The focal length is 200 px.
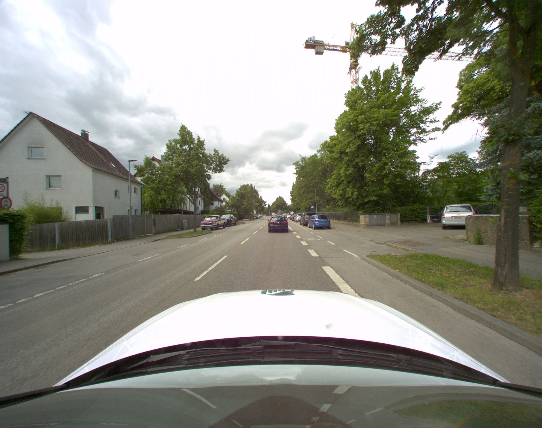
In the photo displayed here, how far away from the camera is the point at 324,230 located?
18165 millimetres

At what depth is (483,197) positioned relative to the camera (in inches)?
553

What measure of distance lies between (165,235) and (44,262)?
1095 centimetres

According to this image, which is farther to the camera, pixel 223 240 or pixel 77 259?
pixel 223 240

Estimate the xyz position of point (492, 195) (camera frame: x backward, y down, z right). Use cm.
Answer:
(-1346, -110, 1443)

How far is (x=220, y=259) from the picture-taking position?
23.0 ft

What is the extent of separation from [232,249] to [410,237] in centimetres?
927

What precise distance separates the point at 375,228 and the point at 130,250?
16.9 meters

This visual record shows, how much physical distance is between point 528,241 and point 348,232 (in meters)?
10.2

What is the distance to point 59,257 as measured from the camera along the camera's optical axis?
9.63 metres

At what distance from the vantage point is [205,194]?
52.7 meters

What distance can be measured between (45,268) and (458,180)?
96.0ft

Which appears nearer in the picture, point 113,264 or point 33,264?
point 113,264

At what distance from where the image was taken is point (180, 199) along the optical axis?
30078mm

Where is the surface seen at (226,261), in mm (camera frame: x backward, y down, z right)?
(-6759, 1594, -1618)

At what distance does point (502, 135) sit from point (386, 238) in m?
8.57

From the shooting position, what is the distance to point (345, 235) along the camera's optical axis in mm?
13941

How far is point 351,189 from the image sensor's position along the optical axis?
1908 centimetres

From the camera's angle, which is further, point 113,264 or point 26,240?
point 26,240

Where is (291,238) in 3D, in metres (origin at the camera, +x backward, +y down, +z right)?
(-12.49, 1.60, 1.01)

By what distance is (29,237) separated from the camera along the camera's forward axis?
9.53 m

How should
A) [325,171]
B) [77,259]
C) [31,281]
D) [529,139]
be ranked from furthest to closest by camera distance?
[325,171], [529,139], [77,259], [31,281]

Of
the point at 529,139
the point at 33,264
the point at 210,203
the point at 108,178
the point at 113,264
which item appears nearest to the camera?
the point at 113,264
